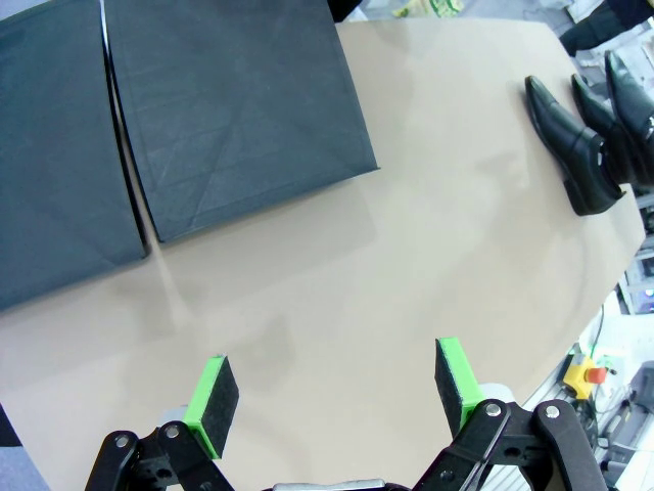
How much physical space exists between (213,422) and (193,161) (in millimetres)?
233

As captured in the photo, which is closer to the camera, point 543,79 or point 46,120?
point 46,120

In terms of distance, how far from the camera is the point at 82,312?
0.293 meters

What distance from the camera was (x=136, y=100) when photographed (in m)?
0.258

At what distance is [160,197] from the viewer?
27.4 cm

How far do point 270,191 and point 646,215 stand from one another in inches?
107.39

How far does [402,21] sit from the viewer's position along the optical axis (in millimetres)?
493

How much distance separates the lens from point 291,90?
313 millimetres

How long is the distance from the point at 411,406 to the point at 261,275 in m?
0.226

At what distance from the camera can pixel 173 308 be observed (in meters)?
0.326

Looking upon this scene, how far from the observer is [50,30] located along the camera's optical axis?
20.7 cm

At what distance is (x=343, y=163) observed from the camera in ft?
1.114

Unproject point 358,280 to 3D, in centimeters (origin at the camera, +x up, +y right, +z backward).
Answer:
(-3.1, 3.1, -39.6)

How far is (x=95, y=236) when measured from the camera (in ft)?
0.822

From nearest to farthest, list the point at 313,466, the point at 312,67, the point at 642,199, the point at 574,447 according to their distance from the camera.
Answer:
the point at 574,447 < the point at 312,67 < the point at 313,466 < the point at 642,199

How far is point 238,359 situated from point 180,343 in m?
0.058

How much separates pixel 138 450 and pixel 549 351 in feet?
1.894

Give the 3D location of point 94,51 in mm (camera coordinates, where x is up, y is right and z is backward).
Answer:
(165, -193, -230)

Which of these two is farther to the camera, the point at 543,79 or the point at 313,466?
the point at 543,79

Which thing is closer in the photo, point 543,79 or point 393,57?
point 393,57

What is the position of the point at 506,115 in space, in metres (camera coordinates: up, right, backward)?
(0.227, 0.294, -0.539)

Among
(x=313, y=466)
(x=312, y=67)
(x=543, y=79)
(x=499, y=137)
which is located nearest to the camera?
(x=312, y=67)

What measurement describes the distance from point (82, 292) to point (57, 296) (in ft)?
0.090
